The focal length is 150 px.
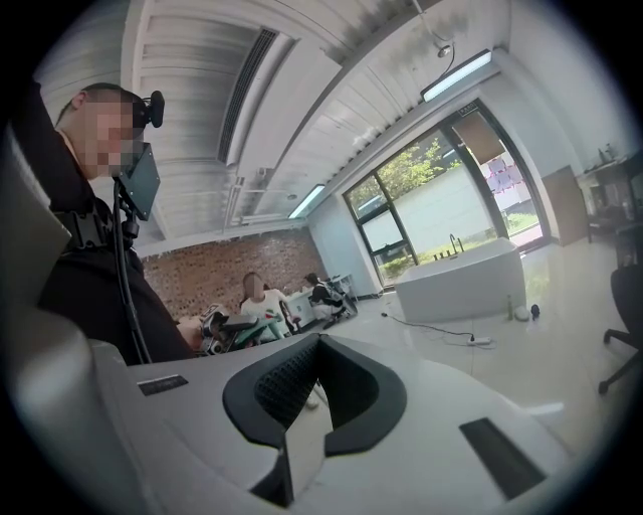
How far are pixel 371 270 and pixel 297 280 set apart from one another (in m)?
2.959

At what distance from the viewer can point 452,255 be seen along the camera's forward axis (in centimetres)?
258.1

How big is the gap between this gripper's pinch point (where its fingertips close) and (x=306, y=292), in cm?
546.3

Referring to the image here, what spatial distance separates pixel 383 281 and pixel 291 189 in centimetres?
486.3

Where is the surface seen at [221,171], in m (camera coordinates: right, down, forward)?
(-2.174, -1.997, 2.993)

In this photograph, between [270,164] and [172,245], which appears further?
[172,245]

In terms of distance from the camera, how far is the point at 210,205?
3.905m

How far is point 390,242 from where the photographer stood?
5.010m

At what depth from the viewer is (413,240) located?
4.391m

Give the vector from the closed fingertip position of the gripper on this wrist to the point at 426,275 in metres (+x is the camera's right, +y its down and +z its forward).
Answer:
(2.076, 0.304, 2.260)

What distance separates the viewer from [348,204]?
233.57 inches

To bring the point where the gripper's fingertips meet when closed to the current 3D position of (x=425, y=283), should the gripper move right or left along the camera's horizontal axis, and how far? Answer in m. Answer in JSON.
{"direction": "right", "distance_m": 2.031}

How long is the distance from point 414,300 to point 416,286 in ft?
1.034

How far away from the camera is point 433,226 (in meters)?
3.829

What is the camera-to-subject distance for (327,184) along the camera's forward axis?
559.7 centimetres

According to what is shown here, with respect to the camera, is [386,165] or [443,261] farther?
[386,165]

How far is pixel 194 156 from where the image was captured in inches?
87.23

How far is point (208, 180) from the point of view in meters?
3.028

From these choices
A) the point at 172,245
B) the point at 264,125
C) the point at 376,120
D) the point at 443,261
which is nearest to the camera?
the point at 264,125

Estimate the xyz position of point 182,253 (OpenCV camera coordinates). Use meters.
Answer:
(-4.248, -0.051, 4.004)

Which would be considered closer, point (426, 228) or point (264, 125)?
point (264, 125)

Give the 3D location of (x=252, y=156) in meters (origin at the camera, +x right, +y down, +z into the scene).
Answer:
(-1.143, -1.878, 2.448)

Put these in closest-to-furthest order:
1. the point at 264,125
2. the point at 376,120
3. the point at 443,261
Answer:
1. the point at 264,125
2. the point at 443,261
3. the point at 376,120

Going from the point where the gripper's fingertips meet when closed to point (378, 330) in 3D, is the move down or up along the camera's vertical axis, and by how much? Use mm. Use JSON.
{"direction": "down", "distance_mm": 1643}

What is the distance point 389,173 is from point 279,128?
13.063 feet

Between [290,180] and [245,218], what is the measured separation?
76.20 inches

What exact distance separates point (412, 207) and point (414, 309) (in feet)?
10.699
